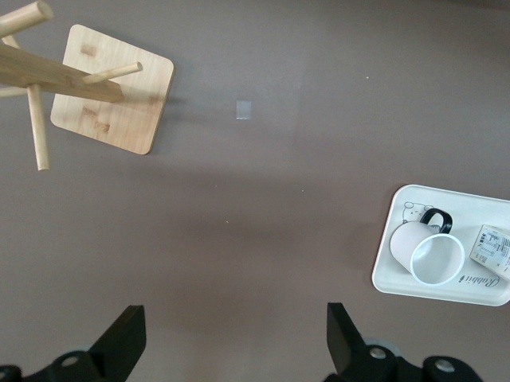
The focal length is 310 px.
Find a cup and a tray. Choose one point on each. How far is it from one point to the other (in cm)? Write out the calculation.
Cup: at (431, 254), depth: about 59.1 cm
Tray: at (476, 286), depth: about 62.8 cm
Difference in the image plane: about 13.7 cm
Depth difference = 62.8 - 59.1 = 3.7 cm
Distance = sqrt(difference in the image plane^2 + depth difference^2) = sqrt(13.7^2 + 3.7^2) = 14.2 cm
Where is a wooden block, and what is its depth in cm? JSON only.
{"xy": [124, 123], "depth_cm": 50.7}
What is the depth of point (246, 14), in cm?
49.1
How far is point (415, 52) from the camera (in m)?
0.520
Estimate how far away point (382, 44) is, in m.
0.514
